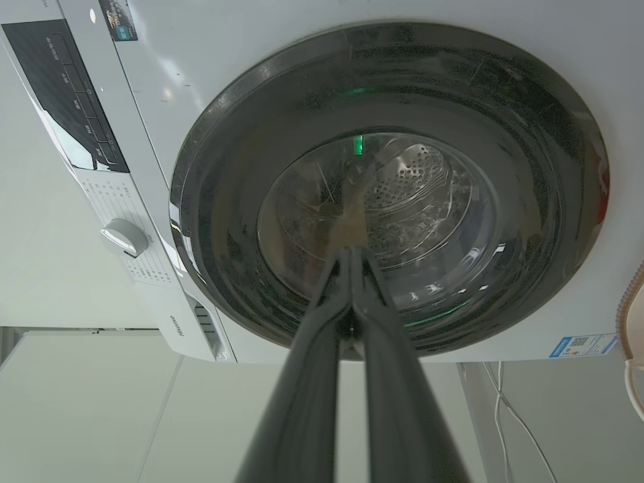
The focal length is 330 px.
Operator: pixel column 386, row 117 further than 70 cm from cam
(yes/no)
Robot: no
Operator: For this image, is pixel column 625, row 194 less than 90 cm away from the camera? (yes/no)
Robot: yes
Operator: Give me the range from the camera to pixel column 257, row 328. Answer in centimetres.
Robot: ~50 cm
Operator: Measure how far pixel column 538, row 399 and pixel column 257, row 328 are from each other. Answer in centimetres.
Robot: ~87 cm
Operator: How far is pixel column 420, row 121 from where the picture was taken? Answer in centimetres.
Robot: ~29 cm
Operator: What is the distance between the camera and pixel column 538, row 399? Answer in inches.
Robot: ~35 in
